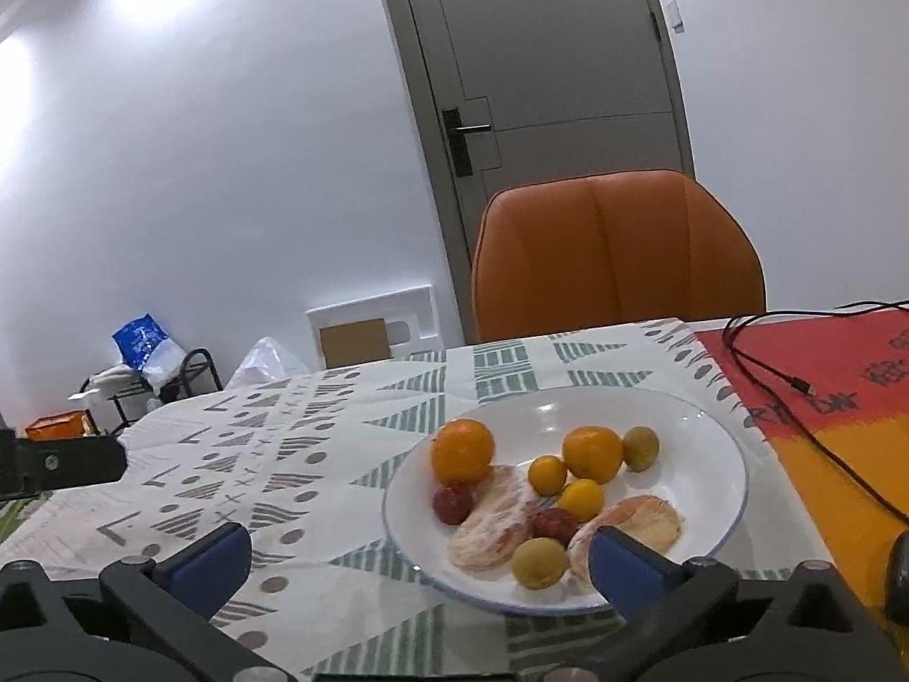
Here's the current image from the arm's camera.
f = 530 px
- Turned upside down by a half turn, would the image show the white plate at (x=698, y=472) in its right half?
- No.
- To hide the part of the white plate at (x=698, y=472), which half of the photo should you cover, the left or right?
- Right.
